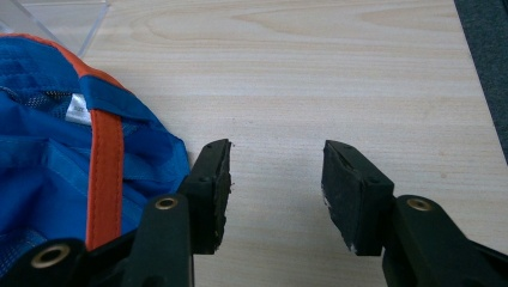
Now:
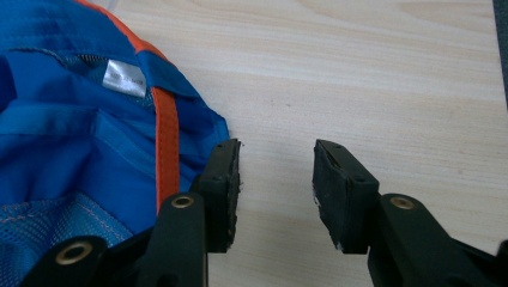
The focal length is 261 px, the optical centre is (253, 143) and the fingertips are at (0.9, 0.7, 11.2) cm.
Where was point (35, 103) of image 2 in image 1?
out of view
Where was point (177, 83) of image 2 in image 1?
[129, 107]
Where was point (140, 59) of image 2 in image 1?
[82, 83]
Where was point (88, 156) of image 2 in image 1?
[39, 188]
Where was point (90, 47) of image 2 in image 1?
[54, 83]
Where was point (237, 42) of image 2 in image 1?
[200, 66]
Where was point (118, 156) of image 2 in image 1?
[70, 186]
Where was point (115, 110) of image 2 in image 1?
[66, 139]
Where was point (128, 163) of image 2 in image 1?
[80, 193]
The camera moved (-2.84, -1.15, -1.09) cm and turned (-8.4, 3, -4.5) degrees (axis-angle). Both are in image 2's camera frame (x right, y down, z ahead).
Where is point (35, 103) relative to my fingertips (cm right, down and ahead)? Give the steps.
In image 1: out of view, so can't triangulate
Depth by eye ≈ 12.1 cm
Right of the camera = (x − centre x) × depth / focal length = (35 − 253) × 12.1 / 261 = -10.1 cm
Down from the camera = (y − centre y) × depth / focal length = (103 − 143) × 12.1 / 261 = -1.9 cm
From the fingertips = (right, down, depth) − fingertips = (-10.1, -1.9, 12.1) − (0.9, 0.7, 11.2) = (-11.0, -2.6, 0.9) cm
Between the fingers? no
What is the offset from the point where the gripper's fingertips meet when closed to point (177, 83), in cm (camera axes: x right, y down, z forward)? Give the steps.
In image 1: (129, 107)
Lens distortion: small
With the camera's turn undone = (129, 107) rotated by (8.4, -3, 4.5) degrees = (112, 54)
Disparity in x = 112 − 177 = -65 px
Pixels from centre = 112 − 253 = -141 px
Depth = (focal length × move right − pixels from centre × move ahead) / disparity = (261 × (-2.84) − (-141) × (-1.09)) / (-65) = (-741.24 − 153.69) / (-65) = -894.93 / (-65) = 13.8 cm
Right of the camera = (x − centre x) × depth / focal length = (177 − 253) × 13.8 / 261 = -4.0 cm
Down from the camera = (y − centre y) × depth / focal length = (83 − 143) × 13.8 / 261 = -3.2 cm
From the fingertips = (right, down, depth) − fingertips = (-4.0, -3.2, 13.8) − (0.9, 0.7, 11.2) = (-4.9, -3.9, 2.6) cm
Between the fingers? no
